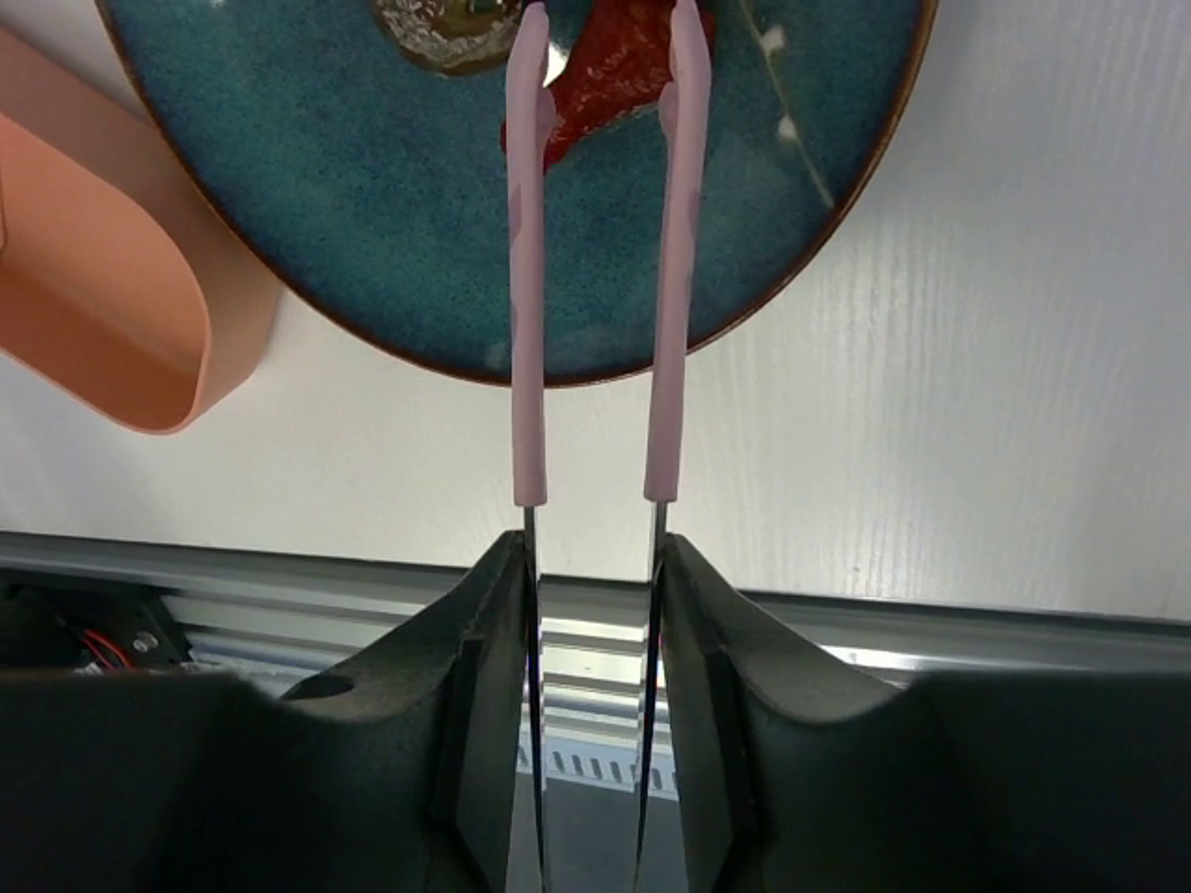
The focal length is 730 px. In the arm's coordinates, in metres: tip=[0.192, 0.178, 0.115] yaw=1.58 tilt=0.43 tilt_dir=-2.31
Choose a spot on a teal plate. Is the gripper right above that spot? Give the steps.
Teal plate: at (374, 205)
Where the gripper would land: (704, 339)
Offset right in the image ~ -0.102 m
Offset up in the image ~ 0.040 m
Image right, in the arm's axes = (cos(yaw), sin(yaw)) = (cos(1.58), sin(1.58)) = (-0.009, 1.000)
Image up, in the arm's axes = (-sin(yaw), cos(yaw)) = (-1.000, -0.009)
Move = offset right * image right + offset up * image up = -0.102 * (-0.009, 1.000) + 0.040 * (-1.000, -0.009) = (-0.039, -0.102) m
Target = tip + move = (0.192, 0.178) + (-0.039, -0.102) = (0.153, 0.076) m
Length of the move = sqrt((-0.039)**2 + (-0.102)**2) = 0.109 m
Lined up (within 0.02 m)? 0.109 >= 0.02, so no
